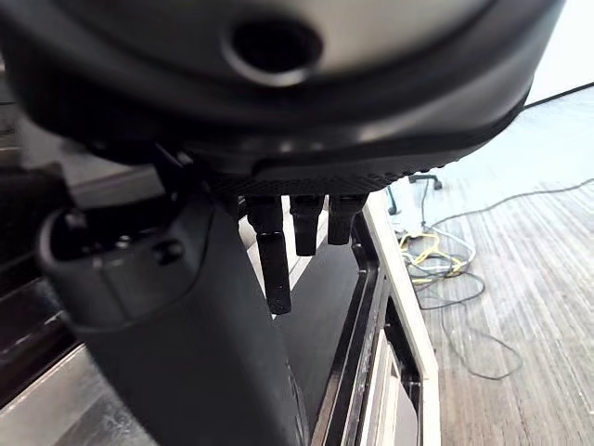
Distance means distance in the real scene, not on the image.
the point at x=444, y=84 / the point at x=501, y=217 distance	1.204 m
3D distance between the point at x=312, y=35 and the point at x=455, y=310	0.922 m
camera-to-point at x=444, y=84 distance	0.050 m
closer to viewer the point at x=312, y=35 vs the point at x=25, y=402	The point at x=312, y=35
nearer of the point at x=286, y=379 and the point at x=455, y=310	The point at x=286, y=379
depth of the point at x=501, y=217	1.015 m
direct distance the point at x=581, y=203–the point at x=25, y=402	1.293 m
